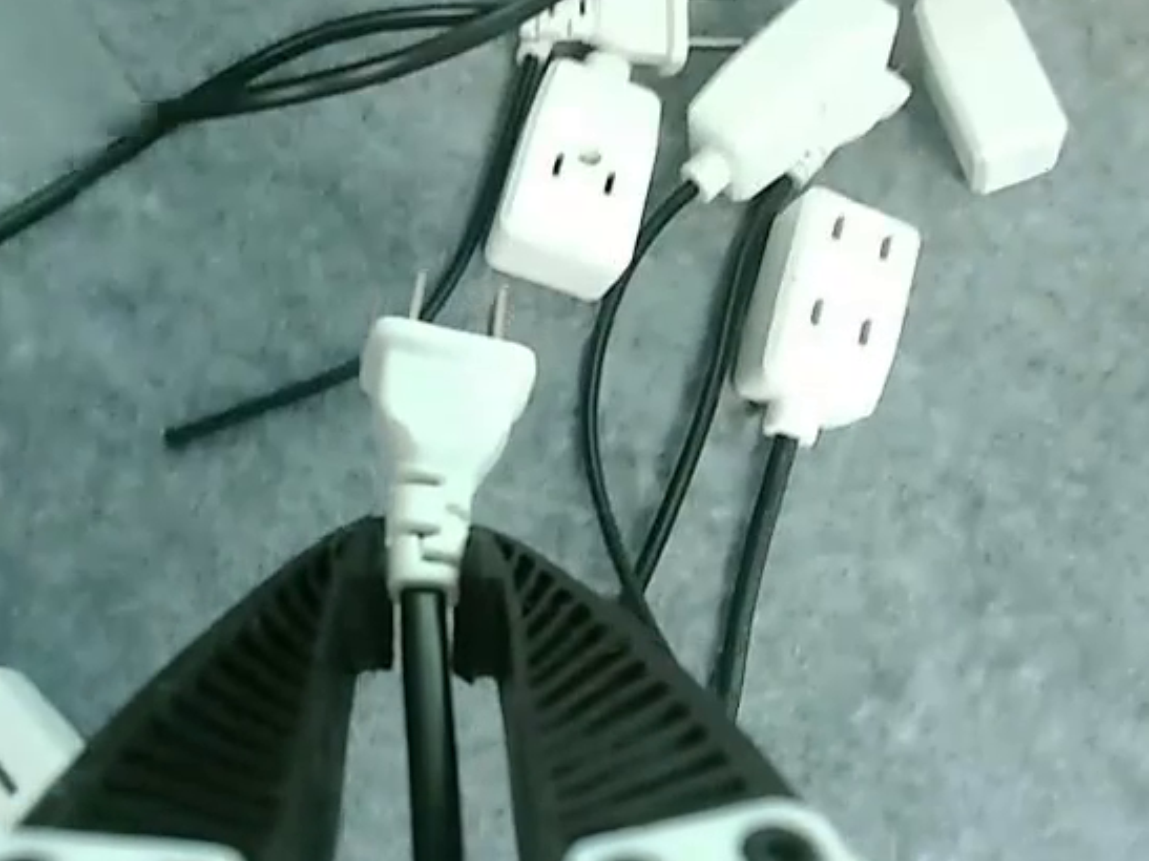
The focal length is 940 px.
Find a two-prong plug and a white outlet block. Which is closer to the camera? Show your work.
Two-prong plug: pixel (446, 393), depth ≈ 13.5 cm
White outlet block: pixel (574, 181), depth ≈ 20.3 cm
Comparison: 13.5 < 20.3
Closer to the camera: two-prong plug
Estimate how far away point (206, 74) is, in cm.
21.3
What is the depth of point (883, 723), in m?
0.201
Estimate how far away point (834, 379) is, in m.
0.203
